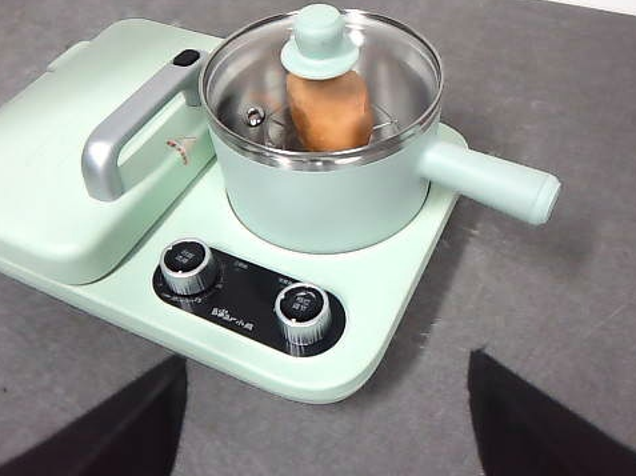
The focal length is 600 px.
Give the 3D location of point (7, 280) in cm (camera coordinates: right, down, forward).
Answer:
(-24.4, 3.4, 47.9)

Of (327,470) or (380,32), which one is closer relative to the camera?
(327,470)

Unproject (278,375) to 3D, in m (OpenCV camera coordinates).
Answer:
(-0.023, 0.080, 0.352)

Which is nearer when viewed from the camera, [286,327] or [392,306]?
[286,327]

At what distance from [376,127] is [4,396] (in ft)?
1.038

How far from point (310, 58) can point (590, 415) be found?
0.283 metres

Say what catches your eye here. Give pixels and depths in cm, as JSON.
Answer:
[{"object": "griddle cover", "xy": [34, 179], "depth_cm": 42.2}, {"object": "small steamer", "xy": [326, 198], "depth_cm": 36.3}, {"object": "counter", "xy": [634, 350], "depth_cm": 40.8}, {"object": "small mint-green knob", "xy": [320, 32], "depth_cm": 35.3}, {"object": "potato", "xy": [331, 111], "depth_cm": 38.1}, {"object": "lid", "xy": [326, 72], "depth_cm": 36.1}]

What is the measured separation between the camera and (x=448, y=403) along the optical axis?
0.392 metres

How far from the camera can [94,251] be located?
1.277ft

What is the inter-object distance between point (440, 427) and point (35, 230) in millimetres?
290

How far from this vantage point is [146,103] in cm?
41.2

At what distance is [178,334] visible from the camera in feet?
1.230

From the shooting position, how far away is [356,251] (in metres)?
0.407

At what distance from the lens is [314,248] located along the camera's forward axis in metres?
0.403

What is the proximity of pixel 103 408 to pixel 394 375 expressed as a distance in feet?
1.074

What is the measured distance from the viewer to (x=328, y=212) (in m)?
0.373

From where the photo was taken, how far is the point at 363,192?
36.5 cm

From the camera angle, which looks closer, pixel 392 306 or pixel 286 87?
pixel 392 306
